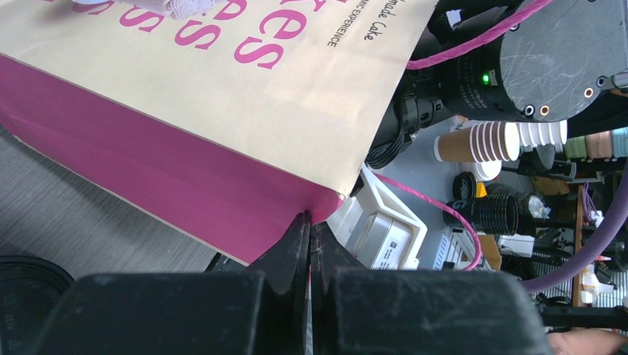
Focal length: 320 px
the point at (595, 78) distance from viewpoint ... 13.1 cm
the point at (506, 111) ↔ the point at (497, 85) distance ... 1.7 cm
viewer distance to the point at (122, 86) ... 14.6 cm
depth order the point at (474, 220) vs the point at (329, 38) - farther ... the point at (474, 220)
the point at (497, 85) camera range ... 13.4 cm
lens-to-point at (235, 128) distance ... 13.3 cm
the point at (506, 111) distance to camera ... 14.4 cm
